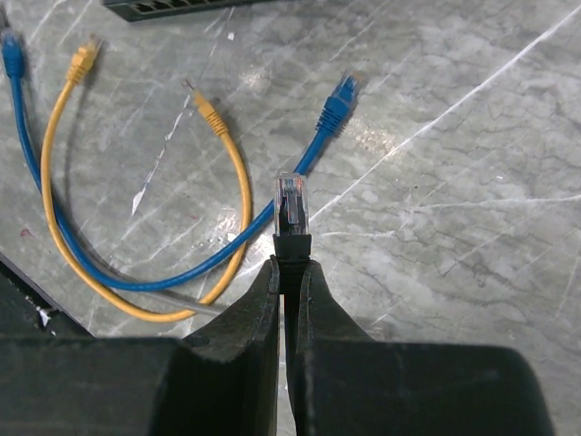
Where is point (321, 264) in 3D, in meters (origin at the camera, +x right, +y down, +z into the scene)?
(0.020, 0.030, 0.249)

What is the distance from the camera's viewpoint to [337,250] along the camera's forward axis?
24.5 cm

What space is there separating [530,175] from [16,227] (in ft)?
1.32

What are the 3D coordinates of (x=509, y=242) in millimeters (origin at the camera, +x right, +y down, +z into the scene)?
(123, 14, 211)

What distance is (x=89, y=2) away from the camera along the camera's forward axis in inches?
12.74

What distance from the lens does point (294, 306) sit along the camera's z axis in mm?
114

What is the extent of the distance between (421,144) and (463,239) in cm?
6.2

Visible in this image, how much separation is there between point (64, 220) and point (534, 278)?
0.34 meters

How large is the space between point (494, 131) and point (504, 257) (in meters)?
0.07

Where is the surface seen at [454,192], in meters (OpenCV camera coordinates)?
(0.096, -0.015, 0.222)

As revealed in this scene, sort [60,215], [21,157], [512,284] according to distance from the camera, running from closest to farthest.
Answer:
[512,284] < [60,215] < [21,157]

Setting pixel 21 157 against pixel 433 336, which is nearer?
pixel 433 336

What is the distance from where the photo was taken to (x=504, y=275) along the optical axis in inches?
8.31

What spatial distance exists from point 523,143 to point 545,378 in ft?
0.43

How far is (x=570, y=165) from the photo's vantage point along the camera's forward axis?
0.660 ft

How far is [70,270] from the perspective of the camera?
32.5 cm

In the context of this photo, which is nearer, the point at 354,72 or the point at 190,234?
the point at 354,72

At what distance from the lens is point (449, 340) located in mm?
220

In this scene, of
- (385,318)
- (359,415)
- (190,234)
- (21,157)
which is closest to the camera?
(359,415)

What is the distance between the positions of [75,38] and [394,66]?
0.874 ft

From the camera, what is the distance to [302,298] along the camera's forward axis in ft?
0.34

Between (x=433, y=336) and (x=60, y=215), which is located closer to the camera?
(x=433, y=336)

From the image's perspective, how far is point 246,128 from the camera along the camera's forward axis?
0.887ft
